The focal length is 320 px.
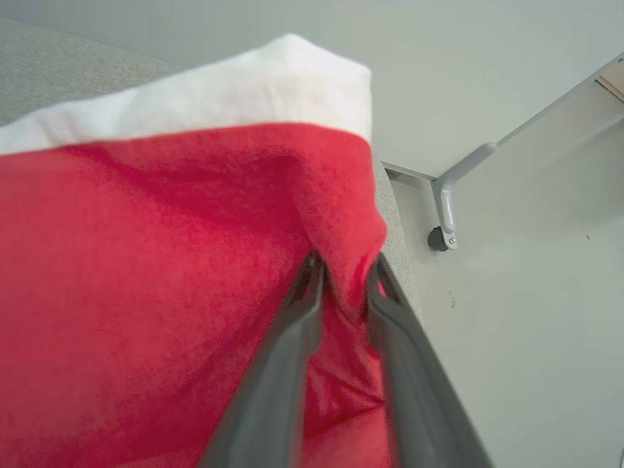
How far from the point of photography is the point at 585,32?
50.5 cm

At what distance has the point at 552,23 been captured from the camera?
0.49m

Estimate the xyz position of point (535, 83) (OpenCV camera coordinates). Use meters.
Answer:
(0.448, -0.302, 0.604)

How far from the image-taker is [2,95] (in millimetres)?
176

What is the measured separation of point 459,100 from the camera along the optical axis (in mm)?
637

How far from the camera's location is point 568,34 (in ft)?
1.67

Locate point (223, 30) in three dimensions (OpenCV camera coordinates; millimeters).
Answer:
(-134, -307, 485)

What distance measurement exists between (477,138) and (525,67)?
199mm

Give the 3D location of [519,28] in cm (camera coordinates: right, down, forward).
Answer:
(34.3, -34.1, 49.8)

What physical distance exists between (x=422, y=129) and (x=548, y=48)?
266 millimetres

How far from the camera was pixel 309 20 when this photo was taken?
47.7cm

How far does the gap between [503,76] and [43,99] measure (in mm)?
694

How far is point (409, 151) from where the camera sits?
0.76m

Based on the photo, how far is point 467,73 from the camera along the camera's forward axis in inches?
22.67

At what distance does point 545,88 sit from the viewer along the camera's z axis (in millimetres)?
614

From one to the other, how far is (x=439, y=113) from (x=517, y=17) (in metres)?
0.21

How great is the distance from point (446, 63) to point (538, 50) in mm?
166

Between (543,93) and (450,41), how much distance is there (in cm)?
27.8
